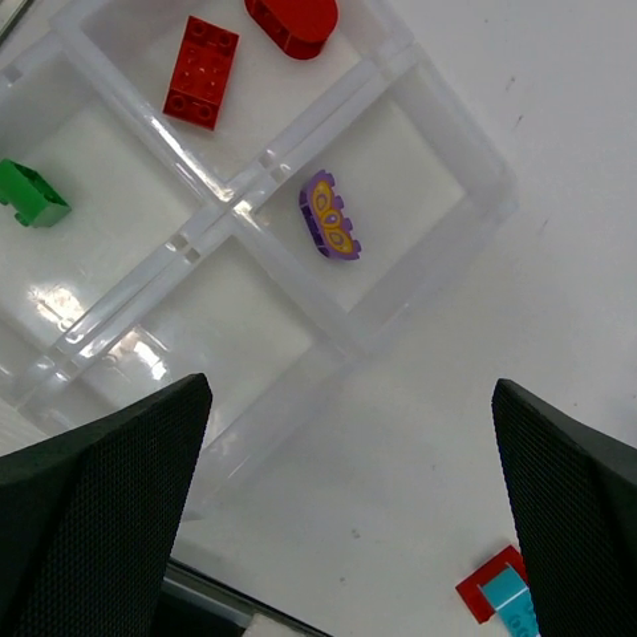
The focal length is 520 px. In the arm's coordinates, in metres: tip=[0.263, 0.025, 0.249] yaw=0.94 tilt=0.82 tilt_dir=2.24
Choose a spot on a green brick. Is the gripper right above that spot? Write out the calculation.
Green brick: pixel (27, 193)
Where the gripper would land: (273, 312)
Gap right in the picture ~ -0.142 m
Gap up in the picture ~ 0.074 m
Picture right, in the arm's axes = (cos(yaw), sin(yaw)) = (cos(0.94), sin(0.94)) = (0.590, 0.808)
Picture up, in the arm's axes = (-sin(yaw), cos(yaw)) = (-0.808, 0.590)
Move = gap right * picture right + gap up * picture up = -0.142 * (0.590, 0.808) + 0.074 * (-0.808, 0.590) = (-0.144, -0.071) m
New position = tip + move = (0.263, 0.025) + (-0.144, -0.071) = (0.119, -0.046) m
Length of the move = sqrt((-0.144)**2 + (-0.071)**2) = 0.161 m
Lined up (within 0.02 m)? 0.161 >= 0.02, so no
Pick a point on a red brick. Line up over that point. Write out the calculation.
Red brick: pixel (201, 70)
Where the gripper would land: (273, 312)
Gap right in the picture ~ -0.047 m
Gap up in the picture ~ 0.155 m
Picture right, in the arm's axes = (cos(yaw), sin(yaw)) = (cos(0.94), sin(0.94)) = (0.590, 0.808)
Picture up, in the arm's axes = (-sin(yaw), cos(yaw)) = (-0.808, 0.590)
Move = gap right * picture right + gap up * picture up = -0.047 * (0.590, 0.808) + 0.155 * (-0.808, 0.590) = (-0.153, 0.053) m
New position = tip + move = (0.263, 0.025) + (-0.153, 0.053) = (0.110, 0.078) m
Length of the move = sqrt((-0.153)**2 + 0.053**2) = 0.162 m
Lined up before moving (within 0.02 m)? 0.162 >= 0.02, so no
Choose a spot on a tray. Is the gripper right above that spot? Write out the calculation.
Tray: pixel (477, 170)
Where the gripper would land: (273, 312)
Gap right in the picture ~ 0.145 m
Gap up in the picture ~ 0.105 m
Picture right, in the arm's axes = (cos(yaw), sin(yaw)) = (cos(0.94), sin(0.94)) = (0.590, 0.808)
Picture up, in the arm's axes = (-sin(yaw), cos(yaw)) = (-0.808, 0.590)
Move = gap right * picture right + gap up * picture up = 0.145 * (0.590, 0.808) + 0.105 * (-0.808, 0.590) = (0.001, 0.179) m
New position = tip + move = (0.263, 0.025) + (0.001, 0.179) = (0.264, 0.204) m
Length of the move = sqrt(0.001**2 + 0.179**2) = 0.179 m
Lined up (within 0.02 m)? 0.179 >= 0.02, so no
